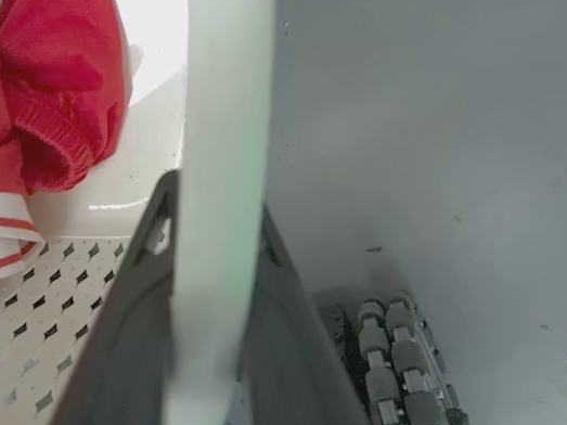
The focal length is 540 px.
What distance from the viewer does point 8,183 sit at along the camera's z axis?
20.1 cm

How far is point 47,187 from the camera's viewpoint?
0.222m

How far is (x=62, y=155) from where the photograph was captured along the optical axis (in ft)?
0.734

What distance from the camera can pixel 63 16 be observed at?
20.6cm

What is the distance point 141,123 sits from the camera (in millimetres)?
236

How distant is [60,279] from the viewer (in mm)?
222

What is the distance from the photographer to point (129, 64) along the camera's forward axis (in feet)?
0.750

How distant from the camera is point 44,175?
0.223 meters

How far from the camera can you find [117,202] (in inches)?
9.54
